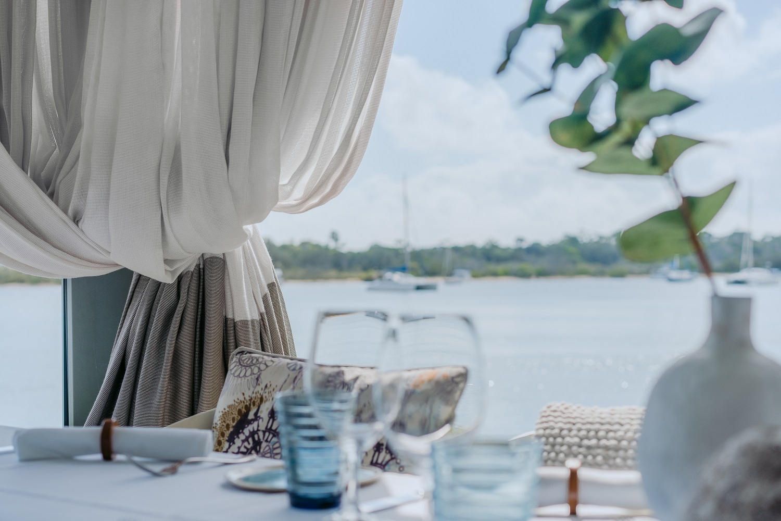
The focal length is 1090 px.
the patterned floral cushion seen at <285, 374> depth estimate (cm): 181
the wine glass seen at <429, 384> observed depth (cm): 100
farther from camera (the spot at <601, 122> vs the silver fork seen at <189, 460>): silver fork seen at <189, 460>
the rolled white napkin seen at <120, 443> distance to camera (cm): 133
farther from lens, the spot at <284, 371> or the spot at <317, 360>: spot at <284, 371>
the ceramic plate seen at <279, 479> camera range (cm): 123
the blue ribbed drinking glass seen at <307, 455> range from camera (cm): 112
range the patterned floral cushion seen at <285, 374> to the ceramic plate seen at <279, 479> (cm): 59
